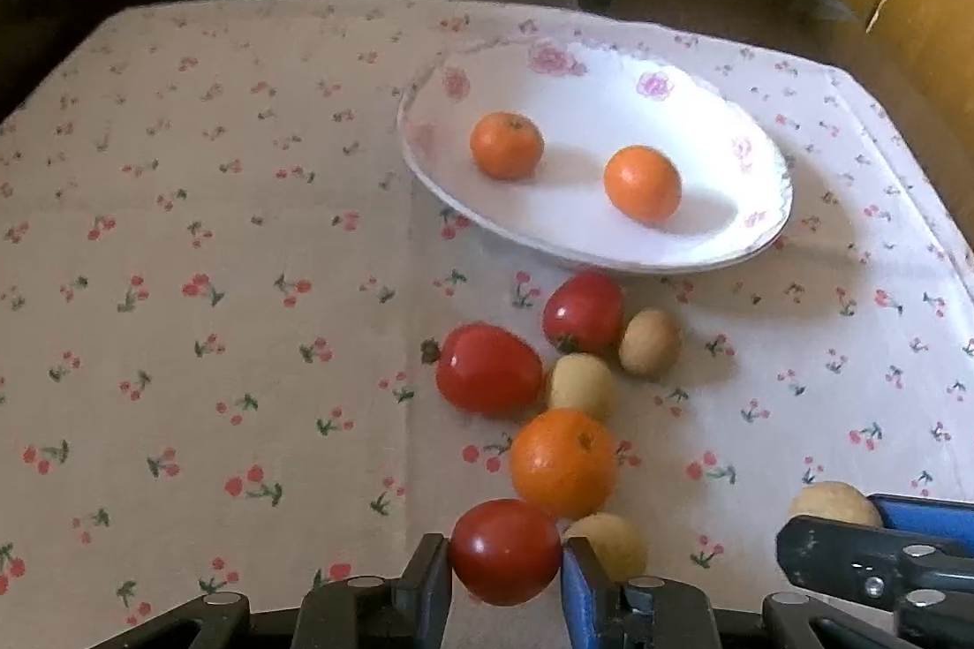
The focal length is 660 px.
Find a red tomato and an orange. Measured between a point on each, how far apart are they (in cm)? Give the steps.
Red tomato: at (504, 551), depth: about 14.2 cm
Orange: at (563, 451), depth: about 19.5 cm
Gap in the image plane: about 2.5 cm
Depth gap = 19.5 - 14.2 = 5.3 cm
Distance = sqrt(gap in the image plane^2 + depth gap^2) = sqrt(2.5^2 + 5.3^2) = 5.9 cm
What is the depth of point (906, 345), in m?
0.282
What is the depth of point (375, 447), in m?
0.216
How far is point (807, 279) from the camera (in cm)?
29.3
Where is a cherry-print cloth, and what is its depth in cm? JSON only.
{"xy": [141, 372], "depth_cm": 21.4}
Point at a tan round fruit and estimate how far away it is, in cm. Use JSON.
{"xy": [617, 543], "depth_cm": 18.7}
